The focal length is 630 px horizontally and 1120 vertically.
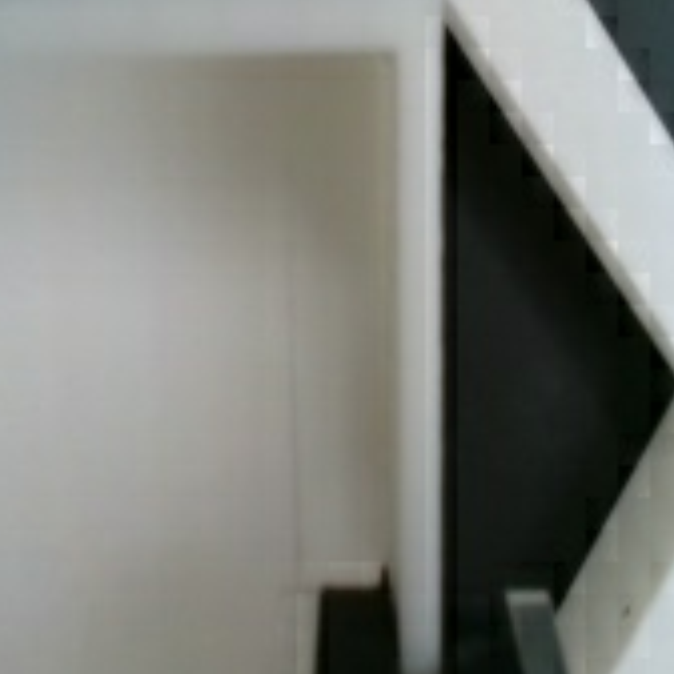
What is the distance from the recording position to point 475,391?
7.49 inches

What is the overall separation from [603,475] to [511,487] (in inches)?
1.12

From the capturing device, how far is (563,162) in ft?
0.492

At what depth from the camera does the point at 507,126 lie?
0.178 metres

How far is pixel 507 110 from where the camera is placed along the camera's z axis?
153mm

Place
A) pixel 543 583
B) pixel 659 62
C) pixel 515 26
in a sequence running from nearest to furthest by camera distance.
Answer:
1. pixel 515 26
2. pixel 659 62
3. pixel 543 583

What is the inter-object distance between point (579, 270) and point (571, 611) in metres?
0.060

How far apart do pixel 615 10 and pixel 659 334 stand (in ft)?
0.172

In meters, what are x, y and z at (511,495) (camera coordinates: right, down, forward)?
(0.054, 0.028, 0.195)

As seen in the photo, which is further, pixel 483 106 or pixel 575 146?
pixel 483 106

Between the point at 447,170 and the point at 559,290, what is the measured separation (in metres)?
0.040

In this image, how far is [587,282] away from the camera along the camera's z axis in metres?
0.184

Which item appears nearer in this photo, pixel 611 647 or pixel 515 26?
pixel 515 26

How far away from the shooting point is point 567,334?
0.613 ft

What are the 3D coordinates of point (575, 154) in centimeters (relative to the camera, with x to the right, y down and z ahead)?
(5.8, -2.5, 15.0)

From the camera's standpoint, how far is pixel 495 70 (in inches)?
5.79

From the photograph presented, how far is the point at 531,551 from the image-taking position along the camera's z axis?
0.649 ft

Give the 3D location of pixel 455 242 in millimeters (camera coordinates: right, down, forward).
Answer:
(35, -16, 183)

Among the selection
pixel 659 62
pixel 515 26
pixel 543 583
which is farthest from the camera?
pixel 543 583

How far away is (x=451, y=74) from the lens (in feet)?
0.578

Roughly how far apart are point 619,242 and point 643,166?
0.038ft

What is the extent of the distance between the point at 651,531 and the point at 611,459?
1.8 cm

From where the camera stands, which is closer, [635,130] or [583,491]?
[635,130]
